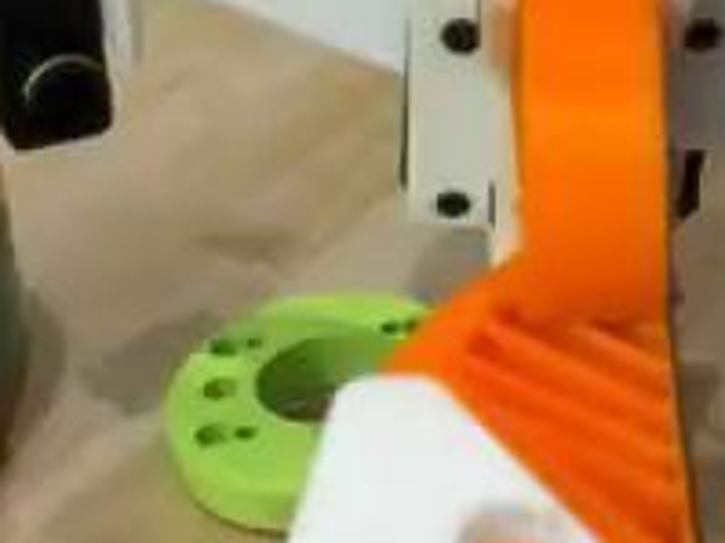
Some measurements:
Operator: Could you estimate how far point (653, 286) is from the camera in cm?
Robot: Point (653, 286) appears at a camera distance of 16.6 cm.
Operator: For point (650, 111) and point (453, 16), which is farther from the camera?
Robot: Of the pair point (650, 111) and point (453, 16), the one farther out is point (453, 16).
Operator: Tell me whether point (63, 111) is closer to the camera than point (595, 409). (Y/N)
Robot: N
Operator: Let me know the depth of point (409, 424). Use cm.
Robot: Relative to the camera, point (409, 424) sits at a depth of 15.3 cm.
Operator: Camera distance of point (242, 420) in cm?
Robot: The distance between the lens and point (242, 420) is 39.2 cm.
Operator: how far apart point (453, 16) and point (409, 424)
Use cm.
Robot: A straight line from point (453, 16) to point (409, 424) would be 11.1 cm long.
